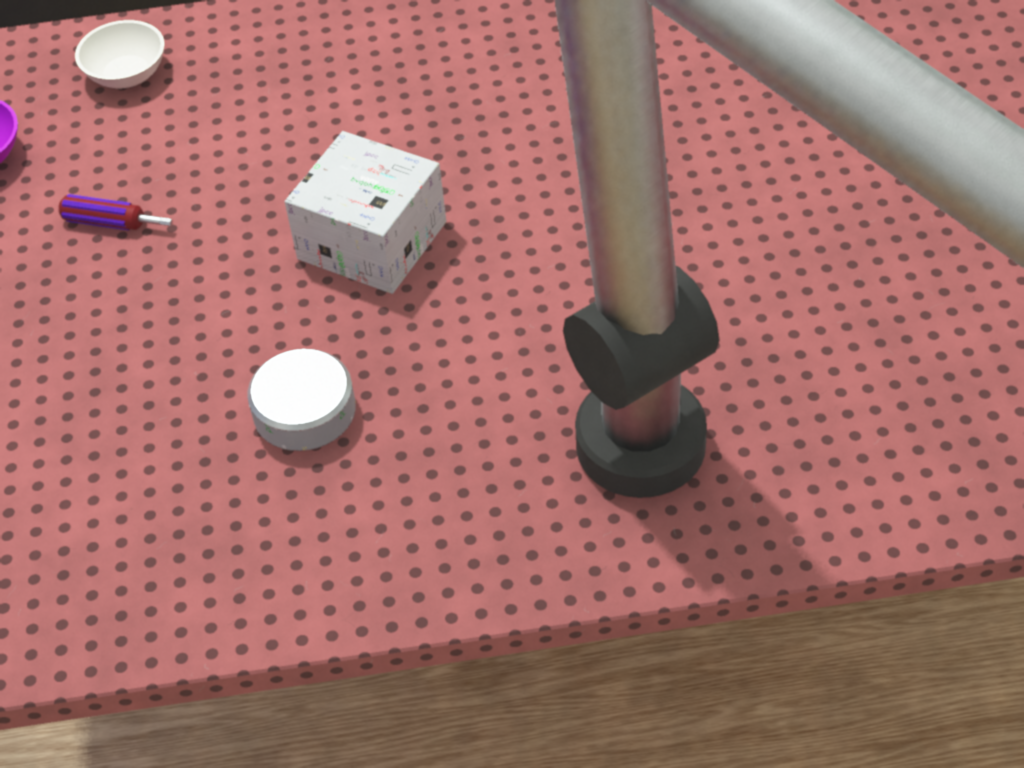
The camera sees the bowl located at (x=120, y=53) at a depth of 1.76 m.
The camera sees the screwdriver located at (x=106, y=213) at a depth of 1.59 m.
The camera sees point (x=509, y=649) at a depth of 1.34 m.
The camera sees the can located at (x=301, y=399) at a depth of 1.43 m.
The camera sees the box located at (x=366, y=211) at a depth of 1.50 m.
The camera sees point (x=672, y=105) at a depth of 1.67 m.
